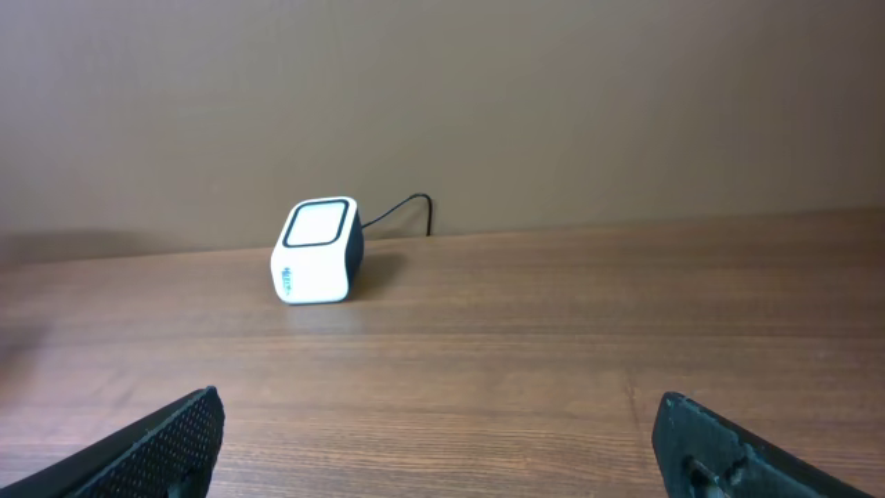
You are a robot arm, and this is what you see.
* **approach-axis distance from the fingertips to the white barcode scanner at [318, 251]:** 380 millimeters
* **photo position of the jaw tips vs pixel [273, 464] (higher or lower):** higher
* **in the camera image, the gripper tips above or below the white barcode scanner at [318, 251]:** below
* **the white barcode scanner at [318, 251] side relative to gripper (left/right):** left
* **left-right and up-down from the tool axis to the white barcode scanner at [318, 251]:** left by 136 millimeters, down by 140 millimeters
